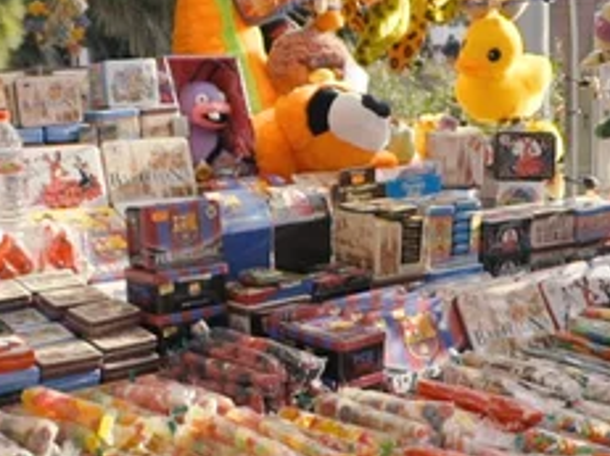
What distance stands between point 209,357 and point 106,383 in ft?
0.87

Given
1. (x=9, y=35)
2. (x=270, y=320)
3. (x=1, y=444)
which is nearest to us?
(x=1, y=444)

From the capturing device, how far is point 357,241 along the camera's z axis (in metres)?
3.50

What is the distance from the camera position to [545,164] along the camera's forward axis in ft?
15.4

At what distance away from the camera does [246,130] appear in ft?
18.3

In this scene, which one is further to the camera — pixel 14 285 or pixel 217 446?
pixel 14 285

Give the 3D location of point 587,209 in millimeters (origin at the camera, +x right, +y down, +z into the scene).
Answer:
(936, -61, 3911)

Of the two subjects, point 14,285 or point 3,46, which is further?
point 3,46

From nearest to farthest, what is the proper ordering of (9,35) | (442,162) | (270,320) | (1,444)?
(1,444) → (270,320) → (442,162) → (9,35)

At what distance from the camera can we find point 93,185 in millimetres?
4443

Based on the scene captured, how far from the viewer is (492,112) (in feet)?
18.9

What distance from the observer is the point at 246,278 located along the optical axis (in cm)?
331

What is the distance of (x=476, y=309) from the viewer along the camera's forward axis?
3.37 m

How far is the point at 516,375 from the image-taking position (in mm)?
2993

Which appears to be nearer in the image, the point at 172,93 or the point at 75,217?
the point at 75,217

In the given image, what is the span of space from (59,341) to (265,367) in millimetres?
552

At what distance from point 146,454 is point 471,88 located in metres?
3.62

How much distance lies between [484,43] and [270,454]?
11.9ft

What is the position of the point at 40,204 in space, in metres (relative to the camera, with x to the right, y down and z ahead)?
(-0.95, -0.08, 4.34)

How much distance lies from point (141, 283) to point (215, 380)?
0.43 metres

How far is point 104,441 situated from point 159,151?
7.35 ft

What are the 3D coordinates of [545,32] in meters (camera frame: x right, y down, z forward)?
(1.44, -1.17, 7.12)

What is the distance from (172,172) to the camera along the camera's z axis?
4643mm
